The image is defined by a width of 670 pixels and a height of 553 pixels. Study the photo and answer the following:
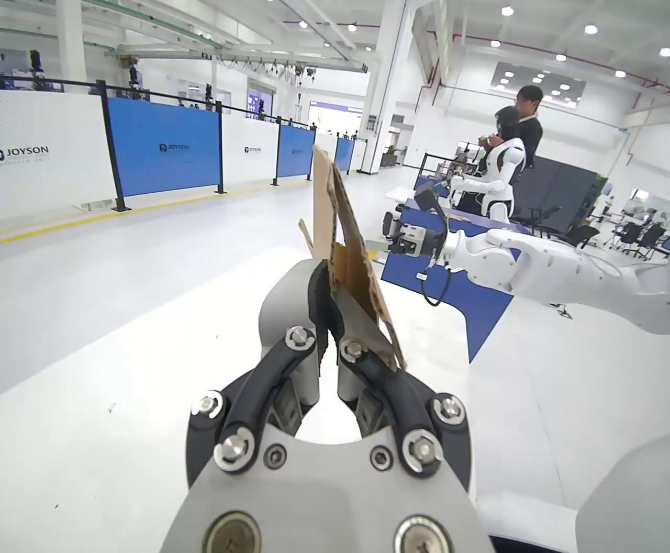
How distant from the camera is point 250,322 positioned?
1.627 ft

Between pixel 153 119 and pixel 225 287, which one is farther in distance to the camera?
pixel 153 119

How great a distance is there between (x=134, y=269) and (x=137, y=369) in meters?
1.683

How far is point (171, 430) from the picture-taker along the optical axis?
0.303 meters

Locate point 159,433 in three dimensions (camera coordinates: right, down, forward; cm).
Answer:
(-20.5, 18.5, 29.7)

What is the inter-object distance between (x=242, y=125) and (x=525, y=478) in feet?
14.517

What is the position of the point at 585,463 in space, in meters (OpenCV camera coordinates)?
(1.252, 0.869, 1.060)

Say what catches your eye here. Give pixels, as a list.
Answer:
- carton [345, 236]

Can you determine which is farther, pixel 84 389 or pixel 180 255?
pixel 180 255

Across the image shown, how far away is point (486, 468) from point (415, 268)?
918mm

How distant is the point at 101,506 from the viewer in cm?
22.2

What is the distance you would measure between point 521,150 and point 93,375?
8.630 ft

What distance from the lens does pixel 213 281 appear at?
1.923 ft

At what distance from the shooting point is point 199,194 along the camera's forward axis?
126.97 inches

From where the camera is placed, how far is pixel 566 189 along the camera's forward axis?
4458 millimetres

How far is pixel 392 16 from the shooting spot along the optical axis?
18.548 feet

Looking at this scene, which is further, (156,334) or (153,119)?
(153,119)

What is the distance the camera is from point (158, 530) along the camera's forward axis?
0.220 meters
